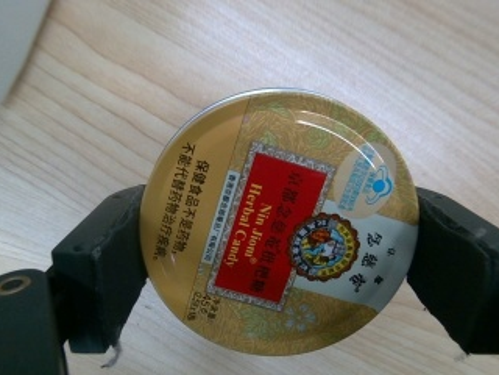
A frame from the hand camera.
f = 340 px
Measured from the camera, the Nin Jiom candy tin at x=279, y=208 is 0.08 m away.
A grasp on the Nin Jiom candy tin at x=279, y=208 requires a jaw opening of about 0.07 m.
